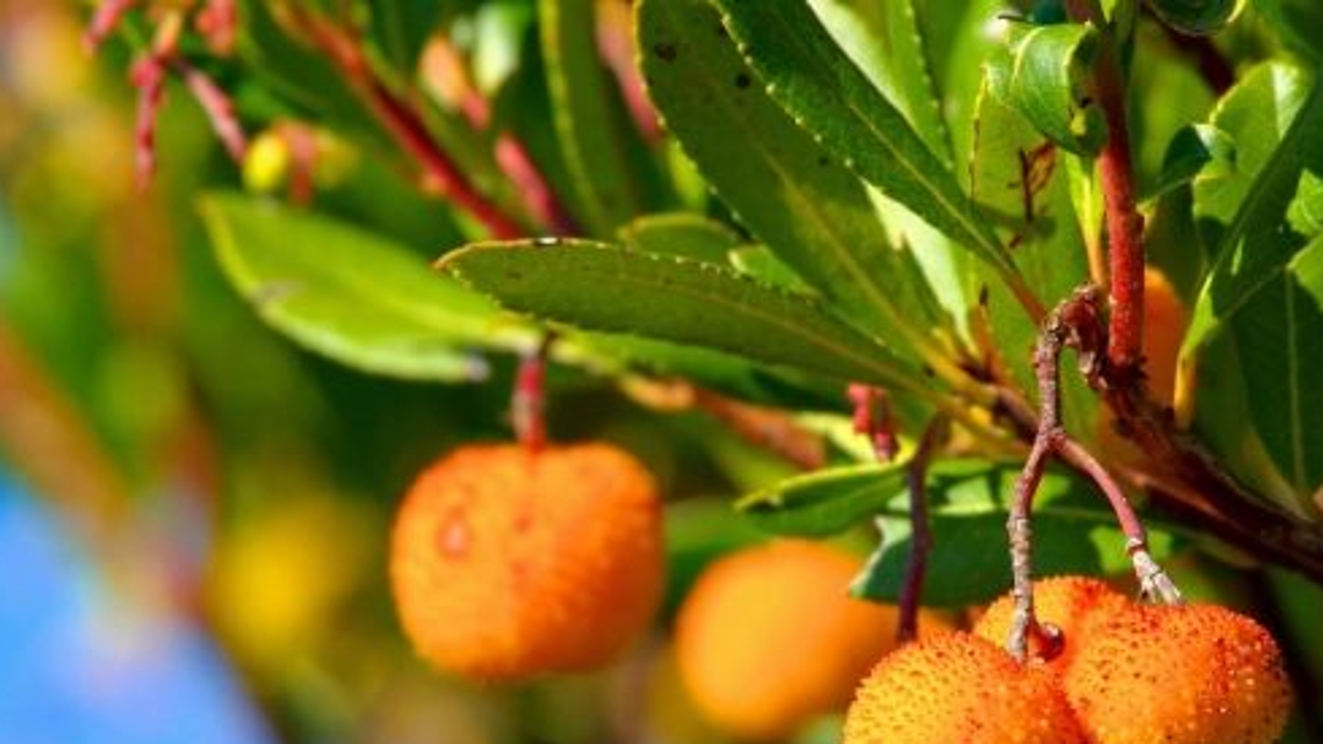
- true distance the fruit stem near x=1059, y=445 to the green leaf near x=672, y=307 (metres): 0.04
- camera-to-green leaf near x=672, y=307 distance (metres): 0.35
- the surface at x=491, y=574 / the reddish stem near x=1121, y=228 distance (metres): 0.10
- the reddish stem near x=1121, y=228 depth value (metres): 0.32
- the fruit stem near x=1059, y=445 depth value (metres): 0.32
